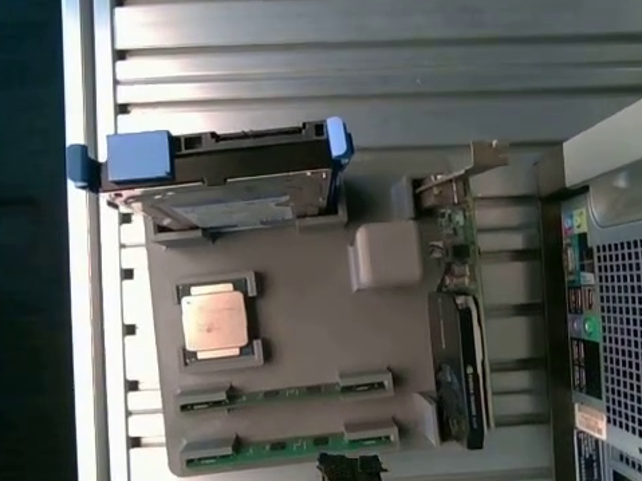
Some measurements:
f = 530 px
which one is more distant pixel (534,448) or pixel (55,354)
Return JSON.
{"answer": "pixel (55,354)"}
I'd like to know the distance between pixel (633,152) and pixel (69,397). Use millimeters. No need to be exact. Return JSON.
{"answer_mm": 1261}
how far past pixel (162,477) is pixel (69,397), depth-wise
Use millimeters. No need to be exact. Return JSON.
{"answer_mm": 835}
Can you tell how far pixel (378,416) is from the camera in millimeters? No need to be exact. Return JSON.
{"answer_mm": 363}
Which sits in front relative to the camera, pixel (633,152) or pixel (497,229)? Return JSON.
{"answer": "pixel (633,152)"}
